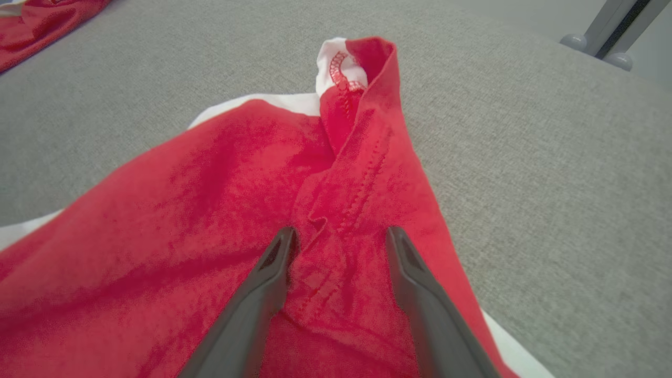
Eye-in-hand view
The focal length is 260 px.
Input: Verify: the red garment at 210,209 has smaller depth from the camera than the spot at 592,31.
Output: yep
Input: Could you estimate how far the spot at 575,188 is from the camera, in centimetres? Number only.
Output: 12
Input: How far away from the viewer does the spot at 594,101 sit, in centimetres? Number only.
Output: 15
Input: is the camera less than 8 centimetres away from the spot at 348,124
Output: nope
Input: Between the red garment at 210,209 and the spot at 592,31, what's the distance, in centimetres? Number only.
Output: 61
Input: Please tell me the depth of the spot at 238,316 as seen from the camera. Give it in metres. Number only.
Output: 0.07
